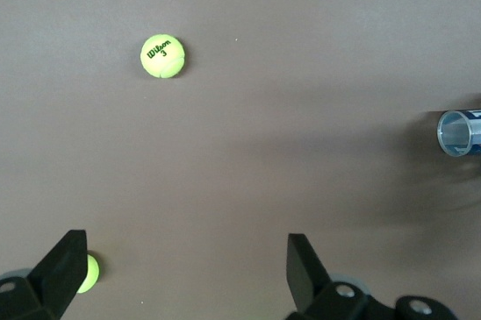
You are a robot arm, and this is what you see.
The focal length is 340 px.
For the jaws to reach the yellow-green felt tennis ball near (162, 56), they need to travel two inches left, five inches up and fourteen inches forward.
